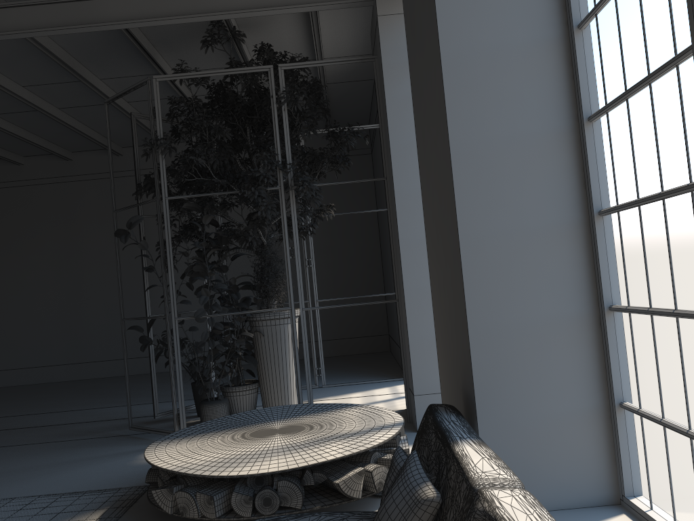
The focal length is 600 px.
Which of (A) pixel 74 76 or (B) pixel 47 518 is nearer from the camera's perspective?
(B) pixel 47 518

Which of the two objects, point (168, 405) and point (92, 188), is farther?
point (92, 188)

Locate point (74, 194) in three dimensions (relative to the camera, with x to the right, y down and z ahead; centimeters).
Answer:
(-520, -126, 1147)

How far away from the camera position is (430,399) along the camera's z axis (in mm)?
5102

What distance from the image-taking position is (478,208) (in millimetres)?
2447

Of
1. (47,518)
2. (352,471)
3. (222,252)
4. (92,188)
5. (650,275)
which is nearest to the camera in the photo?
(650,275)

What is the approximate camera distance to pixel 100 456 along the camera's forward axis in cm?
527

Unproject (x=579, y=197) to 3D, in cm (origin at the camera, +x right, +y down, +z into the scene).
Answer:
(95, -26, 245)

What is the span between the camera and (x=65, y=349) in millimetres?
11347

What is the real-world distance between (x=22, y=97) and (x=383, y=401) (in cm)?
614

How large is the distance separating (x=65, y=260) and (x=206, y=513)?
31.3ft

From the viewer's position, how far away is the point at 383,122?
558 cm

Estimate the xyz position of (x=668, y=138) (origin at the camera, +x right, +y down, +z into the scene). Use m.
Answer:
(1.00, -0.38, 1.87)

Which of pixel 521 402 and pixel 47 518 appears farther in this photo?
pixel 47 518

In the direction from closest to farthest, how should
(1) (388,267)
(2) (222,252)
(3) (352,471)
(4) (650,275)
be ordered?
(4) (650,275)
(3) (352,471)
(2) (222,252)
(1) (388,267)

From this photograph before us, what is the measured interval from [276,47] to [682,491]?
678 centimetres

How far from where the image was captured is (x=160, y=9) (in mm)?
5504

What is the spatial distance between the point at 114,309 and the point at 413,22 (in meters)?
9.73

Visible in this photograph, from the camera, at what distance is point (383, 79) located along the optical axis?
17.2 feet

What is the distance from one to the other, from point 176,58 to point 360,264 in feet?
17.1

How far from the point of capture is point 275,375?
6.23m

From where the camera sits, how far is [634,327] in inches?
87.0

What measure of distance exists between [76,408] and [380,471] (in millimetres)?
6112
